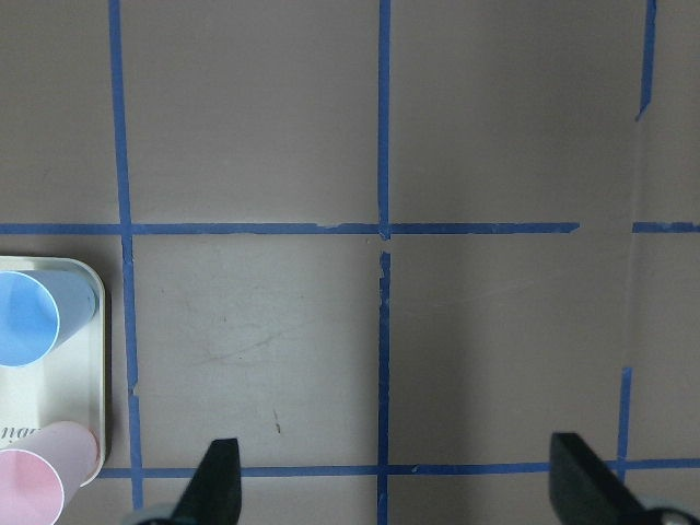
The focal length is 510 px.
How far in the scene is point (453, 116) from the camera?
1.534ft

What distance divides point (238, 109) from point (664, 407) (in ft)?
1.654

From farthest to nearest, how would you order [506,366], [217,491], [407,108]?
[506,366]
[407,108]
[217,491]

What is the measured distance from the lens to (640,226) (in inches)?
19.06

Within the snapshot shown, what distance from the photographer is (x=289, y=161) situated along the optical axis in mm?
468

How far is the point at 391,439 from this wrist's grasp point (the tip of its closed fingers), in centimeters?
35.9

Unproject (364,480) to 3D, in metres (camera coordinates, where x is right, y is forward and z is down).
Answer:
(0.012, 0.504, 0.215)

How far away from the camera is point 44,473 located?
460 mm

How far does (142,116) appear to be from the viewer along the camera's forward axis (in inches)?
18.10

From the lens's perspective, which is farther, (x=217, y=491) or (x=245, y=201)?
(x=245, y=201)

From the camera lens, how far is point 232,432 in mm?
495

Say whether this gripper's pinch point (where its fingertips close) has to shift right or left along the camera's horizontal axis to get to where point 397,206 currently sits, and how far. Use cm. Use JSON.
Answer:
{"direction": "right", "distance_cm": 2.9}

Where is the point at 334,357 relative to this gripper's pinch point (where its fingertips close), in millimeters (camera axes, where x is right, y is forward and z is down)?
(-31, 329, 32)

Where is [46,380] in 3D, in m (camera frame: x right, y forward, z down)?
(-0.291, 0.481, 0.110)

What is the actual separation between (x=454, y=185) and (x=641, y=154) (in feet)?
0.588

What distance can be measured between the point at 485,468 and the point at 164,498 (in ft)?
1.045

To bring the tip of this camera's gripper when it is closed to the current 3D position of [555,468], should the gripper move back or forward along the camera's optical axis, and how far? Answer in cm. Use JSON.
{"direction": "back", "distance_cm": 1.8}

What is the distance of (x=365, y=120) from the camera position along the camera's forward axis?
46.6 centimetres

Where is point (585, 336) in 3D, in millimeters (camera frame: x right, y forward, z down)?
(227, 494, 70)

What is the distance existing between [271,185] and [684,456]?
0.492m

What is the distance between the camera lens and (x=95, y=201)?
0.467 metres

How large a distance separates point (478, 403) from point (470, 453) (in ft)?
0.171

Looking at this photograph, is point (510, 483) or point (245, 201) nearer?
point (245, 201)

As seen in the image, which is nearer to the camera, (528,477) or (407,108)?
(407,108)

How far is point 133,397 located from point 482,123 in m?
0.421

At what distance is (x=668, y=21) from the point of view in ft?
1.522

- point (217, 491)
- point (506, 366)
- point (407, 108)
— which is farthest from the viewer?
point (506, 366)
